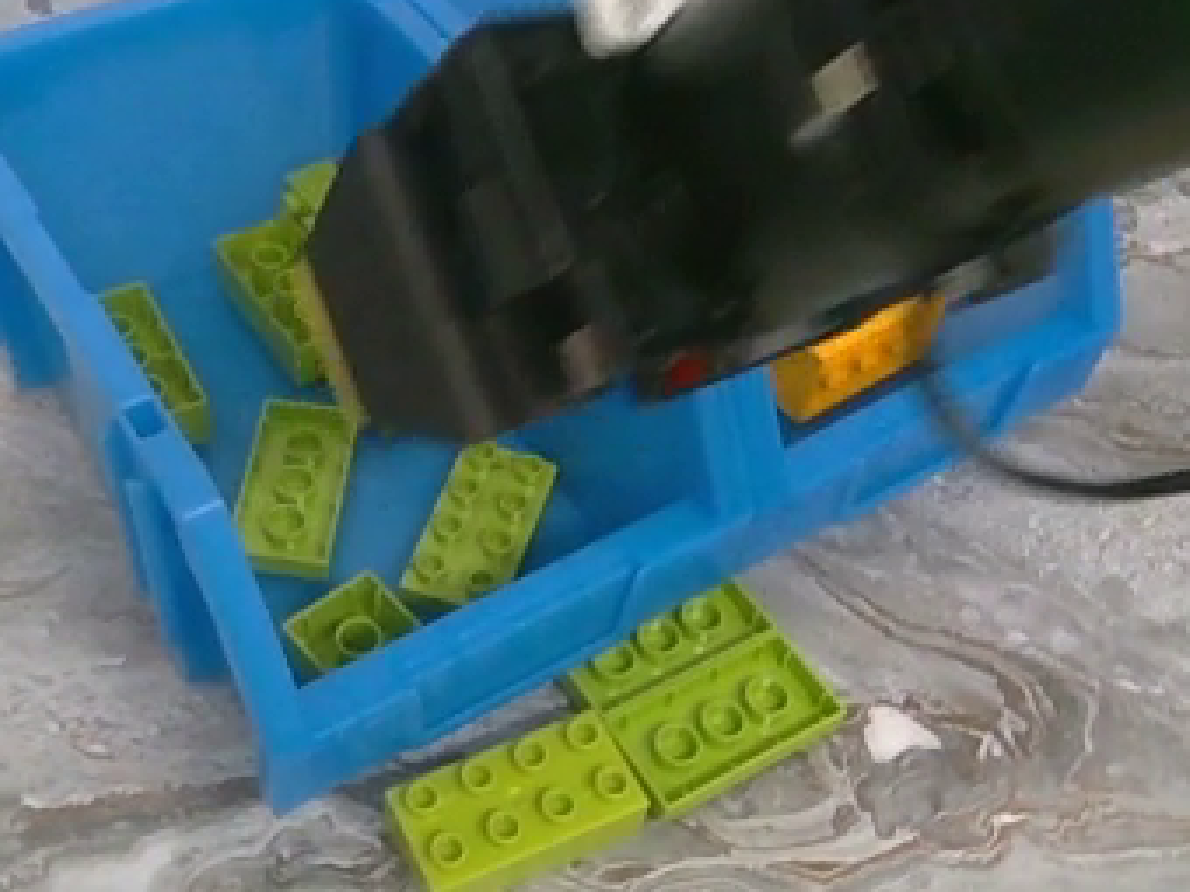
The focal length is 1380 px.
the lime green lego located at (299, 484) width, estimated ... 3.3 cm
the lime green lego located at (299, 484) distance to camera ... 44.1 cm
